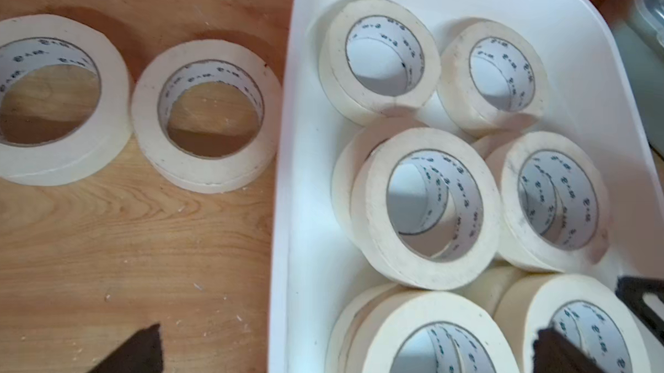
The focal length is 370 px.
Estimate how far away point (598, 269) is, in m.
0.343
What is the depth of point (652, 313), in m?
0.257
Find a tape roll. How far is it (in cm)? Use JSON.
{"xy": [14, 46], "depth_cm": 27.2}
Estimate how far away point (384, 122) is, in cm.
32.8
